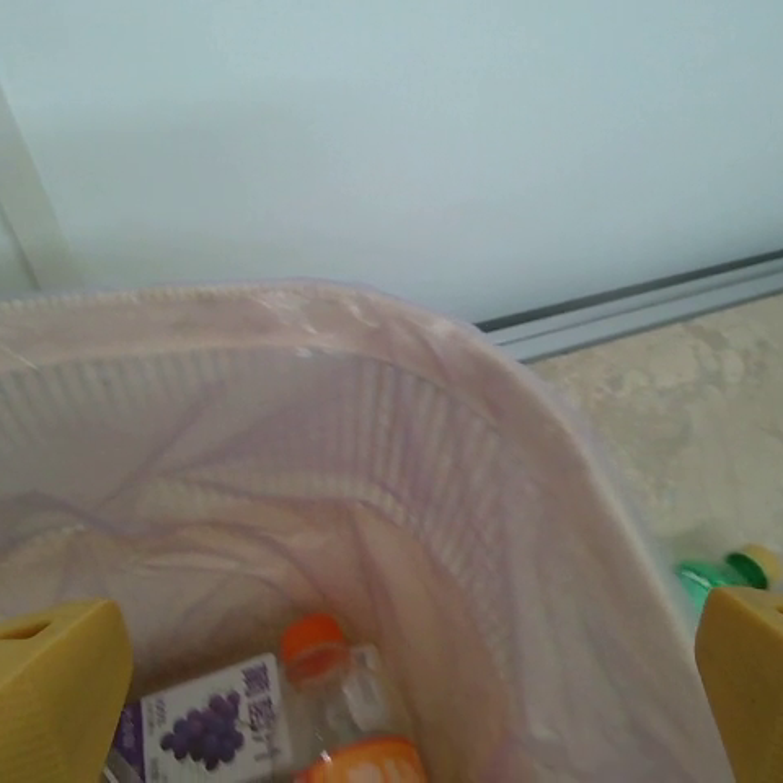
(1) Shift needed to aim at the orange-capped bottle, excluding any forward motion? No need to be exact. Reply in plain English.
Solution: Centering the claw on the orange-capped bottle means moving it 0.03 meters to the left and 0.20 meters down.
(2) What is the remaining forward travel for the fingers to reach the orange-capped bottle? No need to be exact. Reply in plain English.
Solution: The along-axis distance from the fingertips to the orange-capped bottle works out to 0.13 meters.
